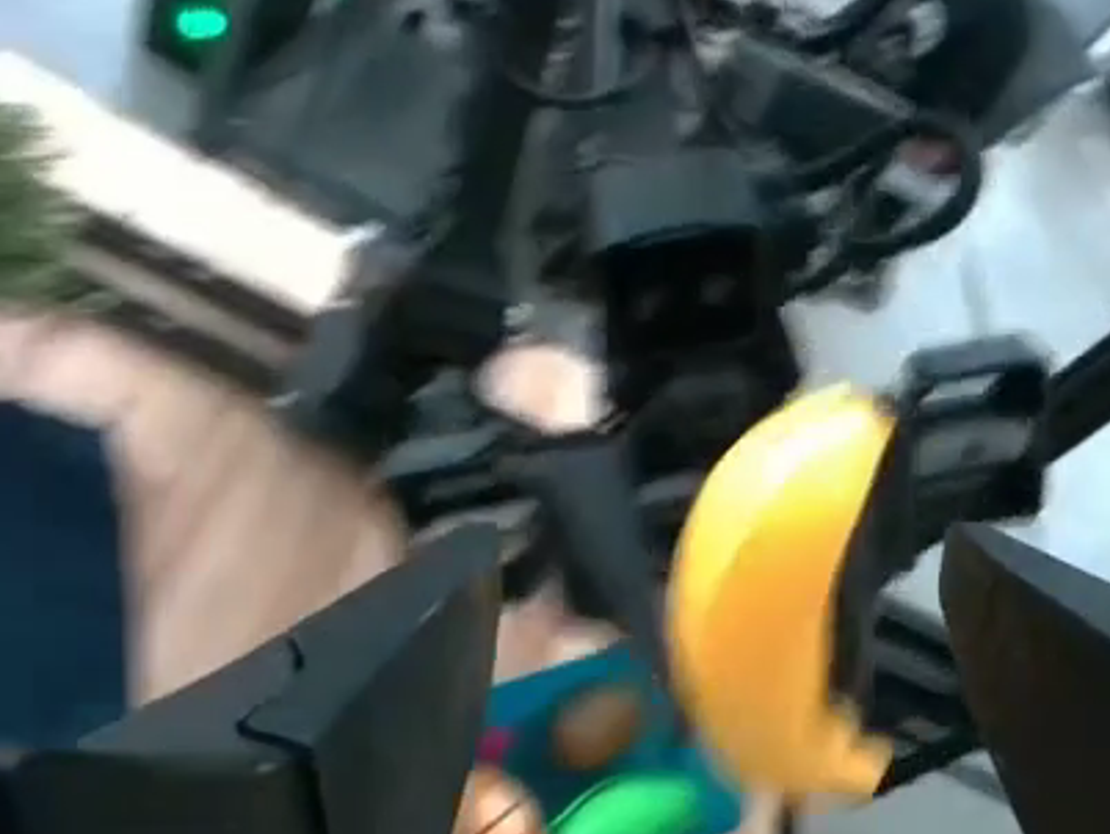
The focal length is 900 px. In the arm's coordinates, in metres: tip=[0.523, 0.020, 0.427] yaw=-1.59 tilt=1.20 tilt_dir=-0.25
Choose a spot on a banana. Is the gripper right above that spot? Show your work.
Banana: pixel (777, 586)
Spot straight below the gripper: below the image
Offset right in the image ≈ 0.016 m
Offset up in the image ≈ 0.011 m
Image right, in the arm's axes = (cos(yaw), sin(yaw)) = (cos(-1.59), sin(-1.59)) = (-0.019, -1.000)
Image up, in the arm's axes = (-sin(yaw), cos(yaw)) = (1.000, -0.019)
Move = offset right · image right + offset up · image up = 0.016 · (-0.019, -1.000) + 0.011 · (1.000, -0.019) = (0.011, -0.016) m
Goal = tip + move = (0.523, 0.020) + (0.011, -0.016) = (0.534, 0.004) m
Distance to move = √(0.011² + (-0.016)²) = 0.019 m
Lined up (within 0.02 m)? 0.019 < 0.02, so yes
